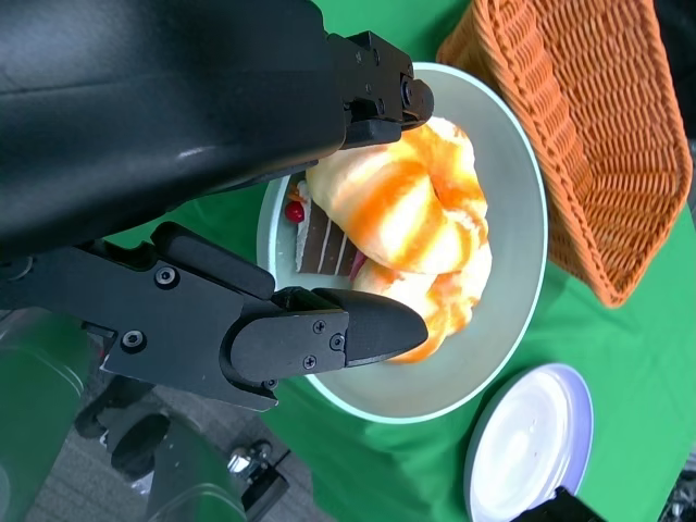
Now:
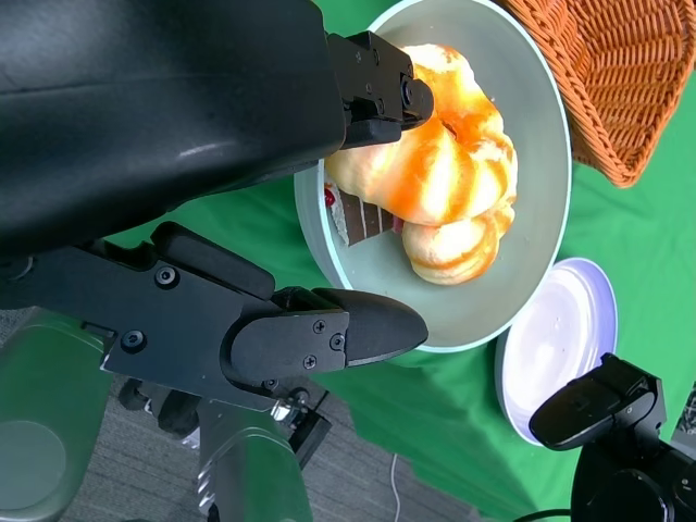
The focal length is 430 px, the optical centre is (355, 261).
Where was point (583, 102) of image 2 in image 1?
[581, 225]
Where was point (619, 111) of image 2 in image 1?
[614, 232]
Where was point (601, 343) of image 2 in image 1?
[574, 454]
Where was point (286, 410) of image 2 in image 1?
[245, 462]
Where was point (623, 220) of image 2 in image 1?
[608, 331]
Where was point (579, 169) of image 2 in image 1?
[568, 279]
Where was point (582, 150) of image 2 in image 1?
[575, 266]
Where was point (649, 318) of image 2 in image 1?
[625, 431]
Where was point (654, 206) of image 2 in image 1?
[639, 321]
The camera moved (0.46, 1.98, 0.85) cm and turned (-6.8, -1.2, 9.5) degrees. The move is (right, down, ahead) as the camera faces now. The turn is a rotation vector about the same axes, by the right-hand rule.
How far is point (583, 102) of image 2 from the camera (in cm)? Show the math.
Same point in image 1: (581, 225)
Lens distortion: small
Without the rotation = (581, 225) rotated by (6.8, 1.2, -9.5) degrees = (584, 133)
Disparity in y = 133 - 102 = 31 px
Pixels from centre = 133 - 261 = -128 px
Depth = (focal length * move down - pixels from centre * move ahead) / disparity = (430 * 1.98 - (-128) * 0.85) / 31 = (851.4 - (-108.8)) / 31 = 960.2 / 31 = 31.0 cm
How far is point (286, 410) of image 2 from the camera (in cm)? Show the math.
Same point in image 1: (245, 462)
Lens distortion: small
Without the rotation = (245, 462) rotated by (6.8, 1.2, -9.5) degrees = (288, 416)
Disparity in y = 416 - 410 = 6 px, too small to triangulate
Depth by eye ≈ 100.5 cm
